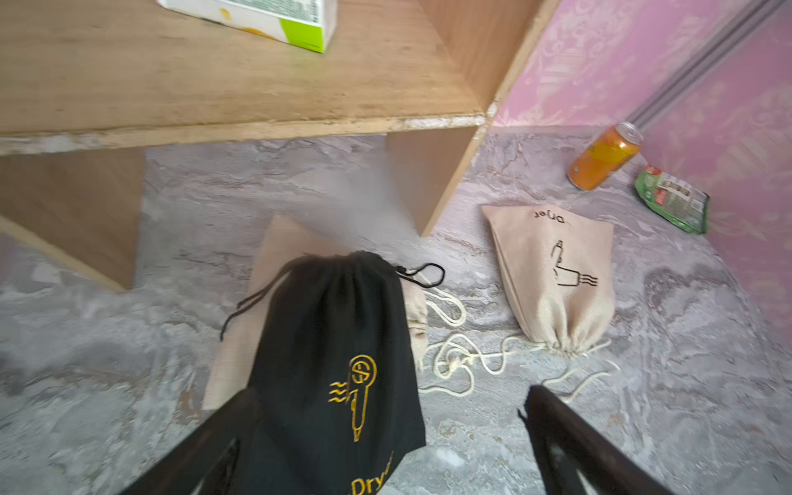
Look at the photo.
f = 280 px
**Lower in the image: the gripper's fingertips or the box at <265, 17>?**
In the image, the gripper's fingertips appear lower than the box at <265, 17>.

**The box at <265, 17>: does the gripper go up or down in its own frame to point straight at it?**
The gripper should go up.

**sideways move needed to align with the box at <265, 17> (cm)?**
Best guess: 10.3 cm to the left.

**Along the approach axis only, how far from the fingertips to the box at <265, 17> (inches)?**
Estimated 8.4 in.

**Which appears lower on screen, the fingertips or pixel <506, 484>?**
Pixel <506, 484> is lower in the 2D image.

